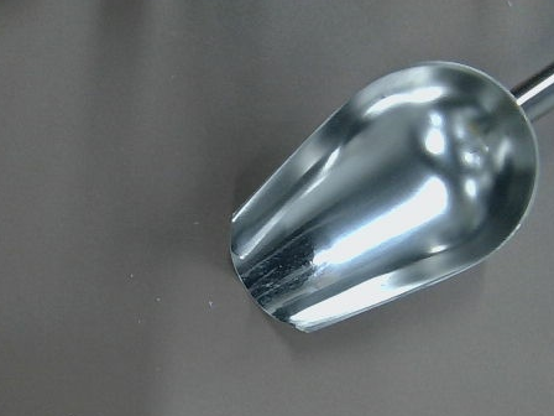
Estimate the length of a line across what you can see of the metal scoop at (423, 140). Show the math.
Physical size ≈ 9.5 cm
Opposite edges: (395, 73), (476, 263)
Size in the image = √((476 - 395)² + (263 - 73)²) = 207 px
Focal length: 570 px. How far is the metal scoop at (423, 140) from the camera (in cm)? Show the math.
Distance = focal length × physical size / size in the image = 570 × 9.5 / 207 = 26.2 cm
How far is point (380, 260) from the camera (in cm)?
27.7
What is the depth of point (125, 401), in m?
0.297
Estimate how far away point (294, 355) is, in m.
0.298
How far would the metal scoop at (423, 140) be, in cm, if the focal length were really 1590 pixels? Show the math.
Distance = focal length × physical size / size in the image = 1590 × 9.5 / 207 = 73.0 cm
